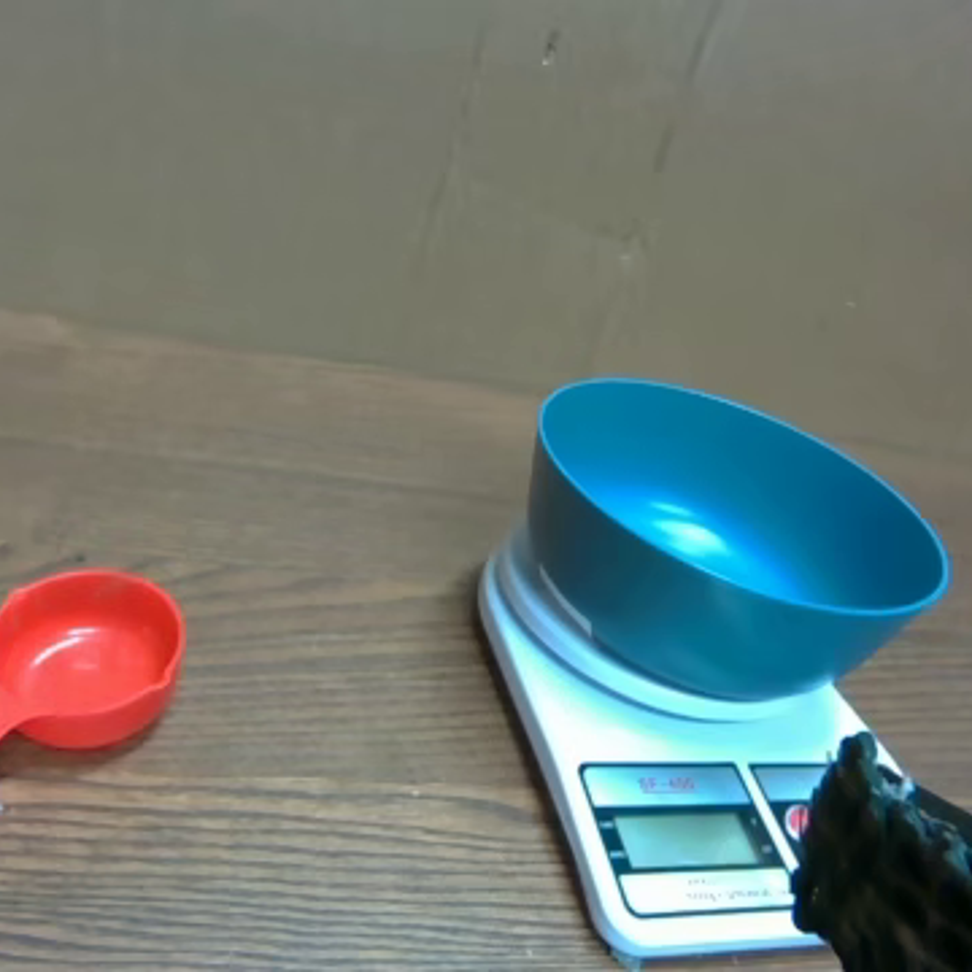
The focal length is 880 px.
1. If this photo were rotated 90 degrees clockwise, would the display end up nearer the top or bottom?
bottom
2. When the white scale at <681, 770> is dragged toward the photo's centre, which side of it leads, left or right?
left
